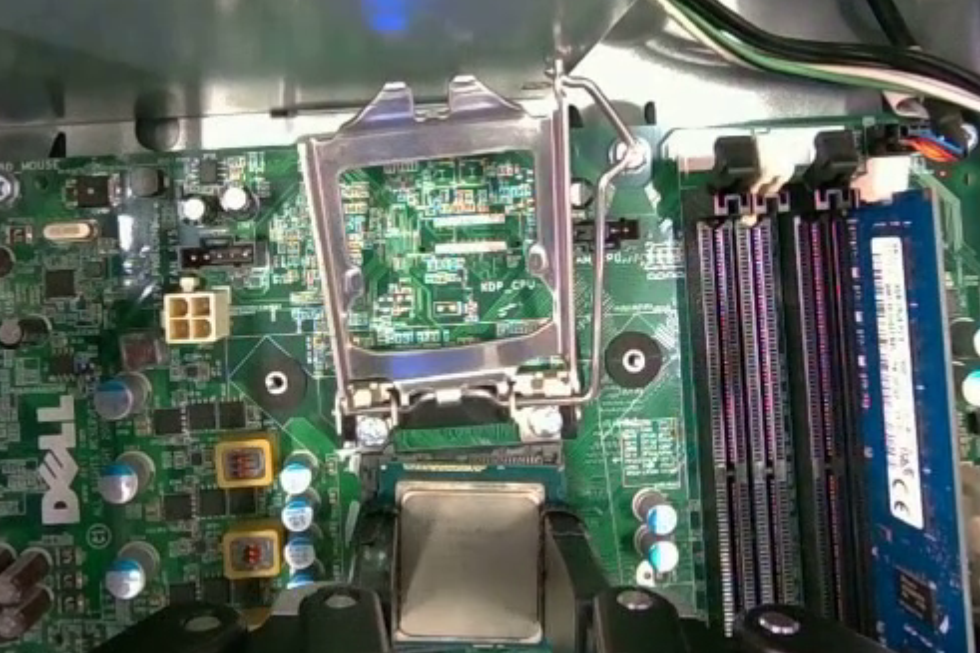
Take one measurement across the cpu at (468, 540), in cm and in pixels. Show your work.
Actual size: about 3.3 cm
Edge pixels: (467, 643), (469, 482)
Size in pixels = sqrt((469 - 467)^2 + (643 - 482)^2) = 161 px
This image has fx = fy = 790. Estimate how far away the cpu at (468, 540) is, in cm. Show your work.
Depth = focal length * actual size / size in pixels = 790 * 3.3 / 161 = 16.2 cm
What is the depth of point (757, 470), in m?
0.162
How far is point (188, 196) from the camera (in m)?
0.159
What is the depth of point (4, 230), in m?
0.165
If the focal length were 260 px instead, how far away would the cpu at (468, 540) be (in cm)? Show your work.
Depth = focal length * actual size / size in pixels = 260 * 3.3 / 161 = 5.3 cm
